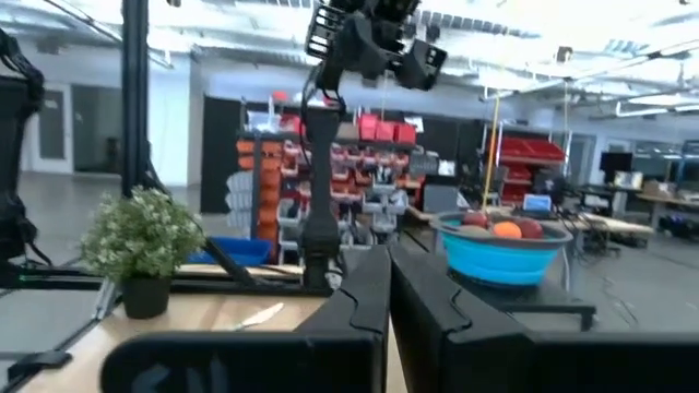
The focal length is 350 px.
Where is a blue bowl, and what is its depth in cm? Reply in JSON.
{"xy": [502, 250], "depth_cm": 47.0}
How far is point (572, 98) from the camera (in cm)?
504.5
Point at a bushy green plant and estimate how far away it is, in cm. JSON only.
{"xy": [143, 234], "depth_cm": 54.8}
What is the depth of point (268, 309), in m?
0.667
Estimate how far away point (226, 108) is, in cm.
440.5
